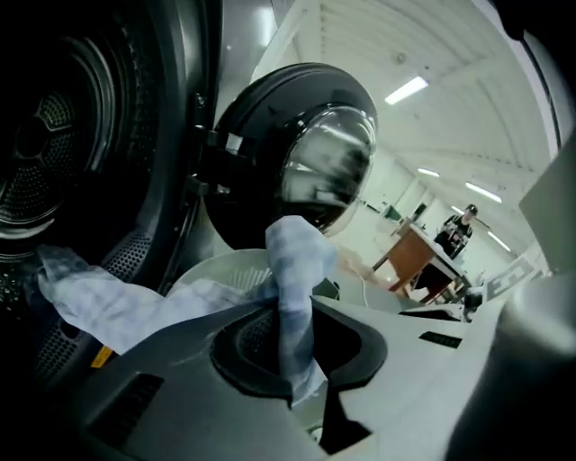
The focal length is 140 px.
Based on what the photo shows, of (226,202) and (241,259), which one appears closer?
(226,202)

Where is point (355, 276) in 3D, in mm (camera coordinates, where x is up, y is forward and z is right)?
(-318, 847, 432)

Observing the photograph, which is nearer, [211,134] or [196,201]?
[211,134]

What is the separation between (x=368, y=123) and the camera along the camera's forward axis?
0.22m

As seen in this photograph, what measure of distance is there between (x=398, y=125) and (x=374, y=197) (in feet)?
10.17

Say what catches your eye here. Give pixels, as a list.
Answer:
- cloth [292,296]

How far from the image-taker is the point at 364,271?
3.747 ft

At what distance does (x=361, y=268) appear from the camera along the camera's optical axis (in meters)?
1.16

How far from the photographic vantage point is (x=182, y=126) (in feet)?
0.35

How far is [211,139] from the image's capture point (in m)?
0.13

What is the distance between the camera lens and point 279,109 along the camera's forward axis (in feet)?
0.44

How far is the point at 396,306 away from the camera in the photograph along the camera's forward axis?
29.68 inches

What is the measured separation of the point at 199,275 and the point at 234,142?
0.769 ft

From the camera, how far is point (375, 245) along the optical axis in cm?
227.7

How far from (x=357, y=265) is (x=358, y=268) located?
0.06 metres

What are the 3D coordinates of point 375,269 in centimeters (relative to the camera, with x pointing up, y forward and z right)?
(-40.0, 121.3, 84.8)

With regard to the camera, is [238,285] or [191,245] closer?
[191,245]

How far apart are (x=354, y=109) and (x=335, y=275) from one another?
2.563ft
